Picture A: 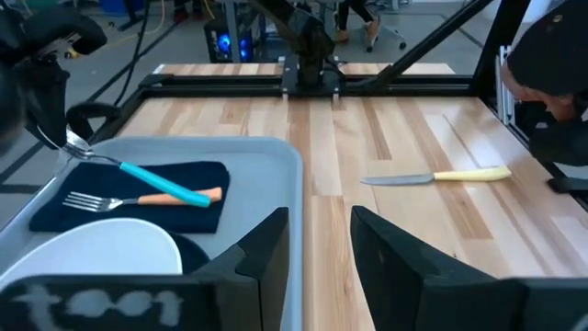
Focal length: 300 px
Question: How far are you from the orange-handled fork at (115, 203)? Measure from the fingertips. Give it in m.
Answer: approx. 0.383 metres

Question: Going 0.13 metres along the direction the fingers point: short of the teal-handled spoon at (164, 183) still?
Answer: yes

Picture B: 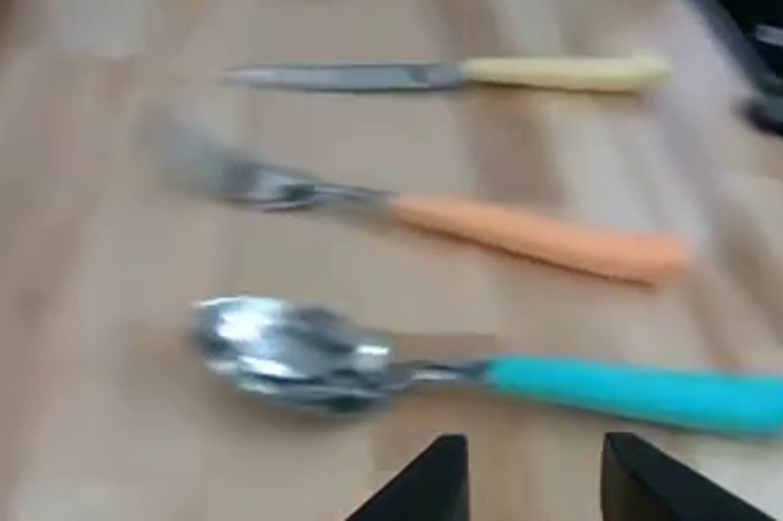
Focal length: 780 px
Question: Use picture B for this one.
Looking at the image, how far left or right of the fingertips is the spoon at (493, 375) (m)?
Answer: left 0.005 metres

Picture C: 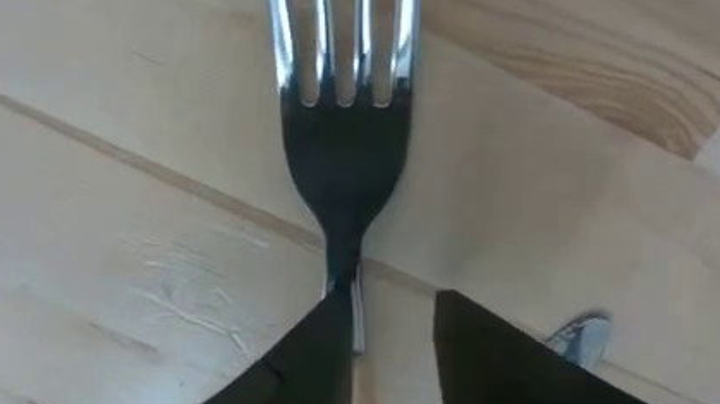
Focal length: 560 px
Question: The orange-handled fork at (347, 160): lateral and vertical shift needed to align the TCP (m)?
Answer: left 0.009 metres, up 0.030 metres

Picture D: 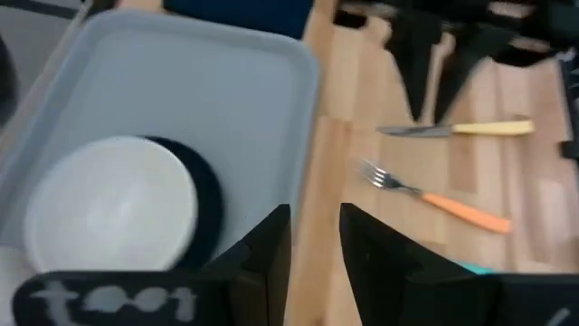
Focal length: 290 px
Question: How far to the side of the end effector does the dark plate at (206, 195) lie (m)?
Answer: left 0.110 metres

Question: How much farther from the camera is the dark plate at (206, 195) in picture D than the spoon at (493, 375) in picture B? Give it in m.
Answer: 0.104 metres

